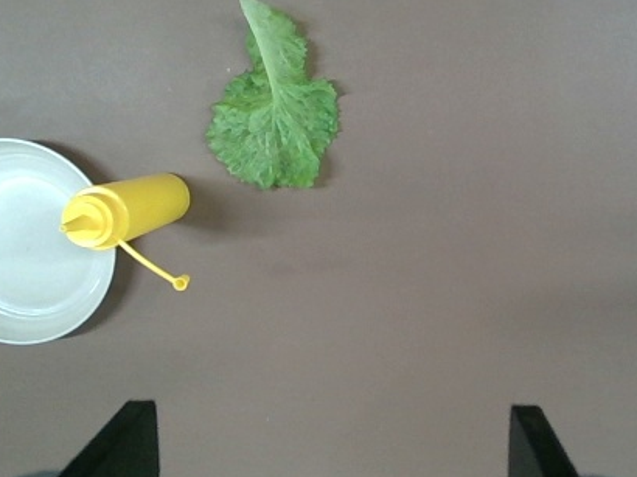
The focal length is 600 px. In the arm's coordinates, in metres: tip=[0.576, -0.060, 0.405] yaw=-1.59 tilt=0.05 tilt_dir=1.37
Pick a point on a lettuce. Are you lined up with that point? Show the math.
Lettuce: at (275, 114)
Where the gripper would land: (385, 217)
Gap right in the image ≈ -0.096 m
Gap up in the image ≈ 0.096 m
Image right, in the arm's axes = (cos(yaw), sin(yaw)) = (cos(-1.59), sin(-1.59)) = (-0.019, -1.000)
Image up, in the arm's axes = (-sin(yaw), cos(yaw)) = (1.000, -0.019)
Move = gap right × image right + gap up × image up = -0.096 × (-0.019, -1.000) + 0.096 × (1.000, -0.019) = (0.098, 0.094) m
New position = tip + move = (0.576, -0.060) + (0.098, 0.094) = (0.674, 0.034) m
Distance to move = √(0.098² + 0.094²) = 0.136 m
Lined up (within 0.02 m)? 0.136 ≥ 0.02, so no
